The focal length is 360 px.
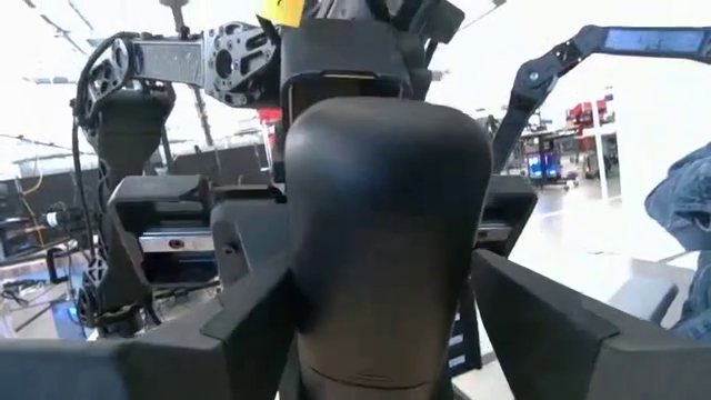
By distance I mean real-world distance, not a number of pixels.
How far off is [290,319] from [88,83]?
0.44 m

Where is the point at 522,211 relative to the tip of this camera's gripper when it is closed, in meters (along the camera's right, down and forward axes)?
(0.064, -0.015, 0.052)

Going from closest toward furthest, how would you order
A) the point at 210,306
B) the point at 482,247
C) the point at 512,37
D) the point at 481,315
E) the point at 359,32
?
the point at 210,306 < the point at 481,315 < the point at 359,32 < the point at 482,247 < the point at 512,37

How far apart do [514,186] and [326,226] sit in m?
0.12

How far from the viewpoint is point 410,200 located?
0.07m

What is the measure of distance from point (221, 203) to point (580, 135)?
464.3 centimetres

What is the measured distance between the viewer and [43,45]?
3453 millimetres

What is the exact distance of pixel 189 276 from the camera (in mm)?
161

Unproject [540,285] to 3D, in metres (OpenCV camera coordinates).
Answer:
(0.041, 0.018, 0.080)

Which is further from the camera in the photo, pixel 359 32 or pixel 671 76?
pixel 671 76

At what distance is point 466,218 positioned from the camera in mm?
76

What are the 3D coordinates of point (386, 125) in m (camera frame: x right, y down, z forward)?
(0.005, -0.015, 0.069)

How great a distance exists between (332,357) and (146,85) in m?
0.43

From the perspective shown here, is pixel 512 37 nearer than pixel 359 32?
No

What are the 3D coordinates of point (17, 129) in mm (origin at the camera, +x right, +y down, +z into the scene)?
(-3246, -700, 3397)

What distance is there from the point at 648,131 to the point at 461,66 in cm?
196.5

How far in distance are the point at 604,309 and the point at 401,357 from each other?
44mm

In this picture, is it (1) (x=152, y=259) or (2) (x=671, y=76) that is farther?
(2) (x=671, y=76)

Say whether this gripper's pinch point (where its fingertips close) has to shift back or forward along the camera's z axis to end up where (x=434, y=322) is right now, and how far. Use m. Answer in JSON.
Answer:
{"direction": "back", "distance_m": 0.026}

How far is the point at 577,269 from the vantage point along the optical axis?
2465 mm

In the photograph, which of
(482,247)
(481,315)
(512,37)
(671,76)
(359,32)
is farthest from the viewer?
(512,37)

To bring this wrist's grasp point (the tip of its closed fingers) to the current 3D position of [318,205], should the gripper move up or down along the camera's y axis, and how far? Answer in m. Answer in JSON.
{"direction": "up", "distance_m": 0.019}

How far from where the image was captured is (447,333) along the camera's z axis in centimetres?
8.8

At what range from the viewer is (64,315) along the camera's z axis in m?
2.04

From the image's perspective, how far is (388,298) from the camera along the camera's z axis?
0.08 metres

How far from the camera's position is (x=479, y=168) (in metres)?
0.07

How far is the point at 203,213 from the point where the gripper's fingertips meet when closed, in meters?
0.09
